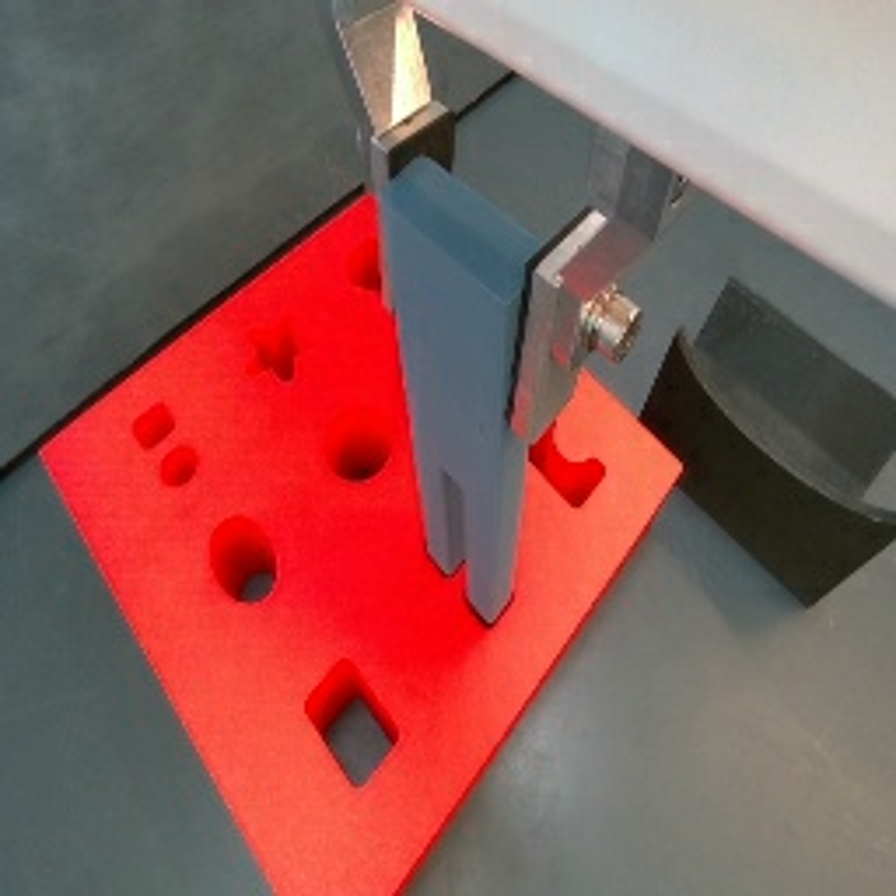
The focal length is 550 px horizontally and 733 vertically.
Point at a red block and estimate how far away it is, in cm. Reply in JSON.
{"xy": [267, 442], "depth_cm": 27.2}
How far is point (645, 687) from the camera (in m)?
0.276
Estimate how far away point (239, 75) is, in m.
0.363
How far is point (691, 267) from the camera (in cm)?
40.1
